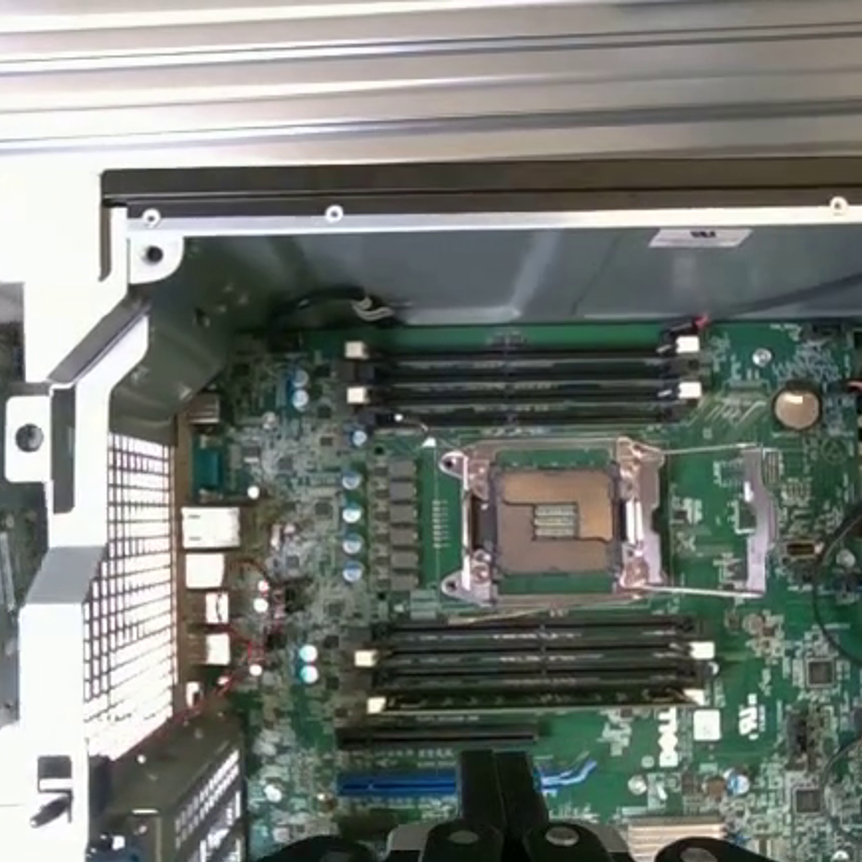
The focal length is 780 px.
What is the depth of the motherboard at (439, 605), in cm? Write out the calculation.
True span ≈ 27.7 cm
Edge pixels: (191, 605), (807, 605)
Span in the image = 807 - 191 = 616 px
Depth = focal length × true span / span in the image = 780 × 27.7 / 616 = 35.1 cm
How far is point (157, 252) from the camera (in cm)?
21.3
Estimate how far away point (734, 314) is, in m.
0.35
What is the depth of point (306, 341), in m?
0.36
